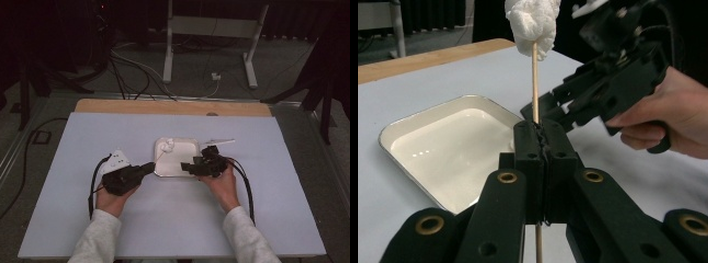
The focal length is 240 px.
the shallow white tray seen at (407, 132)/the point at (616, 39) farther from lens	the shallow white tray seen at (407, 132)
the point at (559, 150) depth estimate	8.4 centimetres
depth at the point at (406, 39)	193.9 centimetres
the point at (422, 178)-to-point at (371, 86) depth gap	10.0 centimetres
